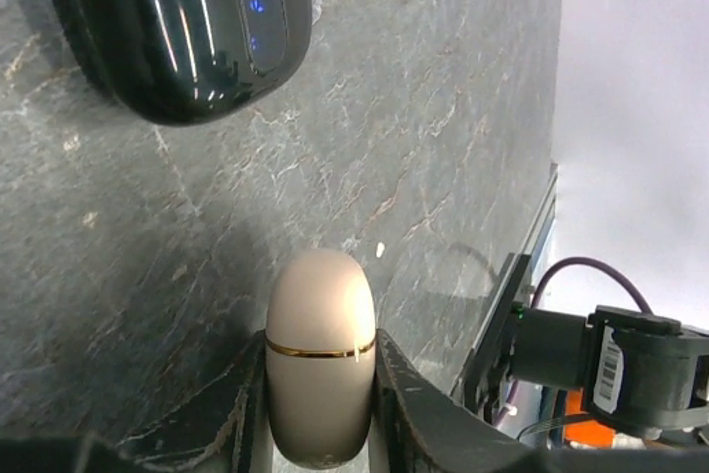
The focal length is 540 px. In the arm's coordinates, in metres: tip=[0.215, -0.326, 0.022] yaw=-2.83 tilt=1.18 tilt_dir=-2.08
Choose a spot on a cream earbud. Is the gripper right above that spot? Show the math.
Cream earbud: at (319, 315)
Where the gripper would land: (273, 334)
Error right in the picture ≈ -0.036 m, ignoring height (the point only appears right of the landing spot because of the viewpoint)
Error up in the picture ≈ 0.020 m
Picture right, in the arm's axes = (cos(yaw), sin(yaw)) = (cos(-2.83), sin(-2.83)) = (-0.952, -0.307)
Picture up, in the arm's axes = (-sin(yaw), cos(yaw)) = (0.307, -0.952)
Move = error right × picture right + error up × picture up = -0.036 × (-0.952, -0.307) + 0.020 × (0.307, -0.952) = (0.040, -0.008) m
Goal = tip + move = (0.215, -0.326) + (0.040, -0.008) = (0.255, -0.334) m
Distance to move = √(0.040² + (-0.008)²) = 0.041 m
Lined up (within 0.02 m)? 0.041 ≥ 0.02, so no
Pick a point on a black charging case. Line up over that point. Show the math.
Black charging case: at (194, 29)
Where the gripper would land: (273, 334)
Error right in the picture ≈ -0.054 m
Error up in the picture ≈ 0.070 m
Picture right, in the arm's axes = (cos(yaw), sin(yaw)) = (cos(-2.83), sin(-2.83)) = (-0.952, -0.307)
Picture up, in the arm's axes = (-sin(yaw), cos(yaw)) = (0.307, -0.952)
Move = error right × picture right + error up × picture up = -0.054 × (-0.952, -0.307) + 0.070 × (0.307, -0.952) = (0.073, -0.050) m
Goal = tip + move = (0.215, -0.326) + (0.073, -0.050) = (0.288, -0.376) m
Distance to move = √(0.073² + (-0.050)²) = 0.088 m
Already lined up (within 0.02 m)? 0.088 ≥ 0.02, so no
